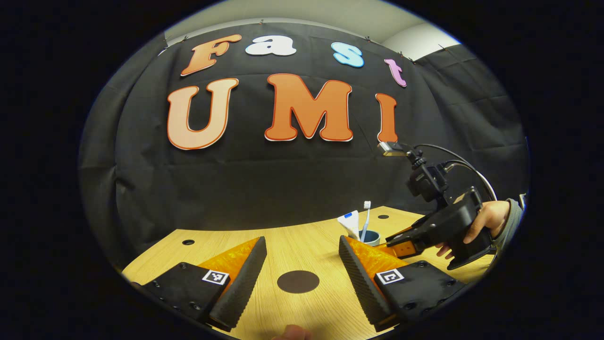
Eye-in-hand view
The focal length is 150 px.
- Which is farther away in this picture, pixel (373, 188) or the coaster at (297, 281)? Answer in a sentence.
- The farther one is pixel (373, 188).
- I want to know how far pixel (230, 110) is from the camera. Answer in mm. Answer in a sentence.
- The camera is 465 mm from pixel (230, 110).
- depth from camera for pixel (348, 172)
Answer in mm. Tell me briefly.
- 673 mm.
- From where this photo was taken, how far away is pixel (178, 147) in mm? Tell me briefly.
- About 417 mm.
